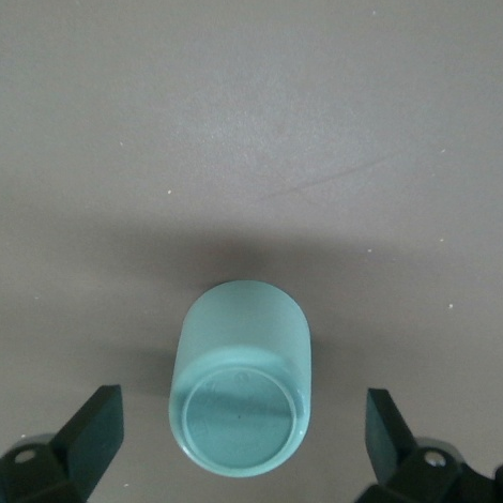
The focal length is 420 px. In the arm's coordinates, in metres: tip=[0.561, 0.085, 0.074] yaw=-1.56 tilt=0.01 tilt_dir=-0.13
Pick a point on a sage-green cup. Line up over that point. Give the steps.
Sage-green cup: at (240, 391)
Where the gripper would land: (248, 398)
Error right in the image ≈ -0.003 m
Error up in the image ≈ 0.005 m
Image right, in the arm's axes = (cos(yaw), sin(yaw)) = (cos(-1.56), sin(-1.56)) = (0.011, -1.000)
Image up, in the arm's axes = (-sin(yaw), cos(yaw)) = (1.000, 0.011)
Move = error right × image right + error up × image up = -0.003 × (0.011, -1.000) + 0.005 × (1.000, 0.011) = (0.005, 0.003) m
New position = tip + move = (0.561, 0.085) + (0.005, 0.003) = (0.566, 0.088) m
Length of the move = √(0.005² + 0.003²) = 0.006 m
Lined up to begin with (within 0.02 m)? 0.006 < 0.02, so yes
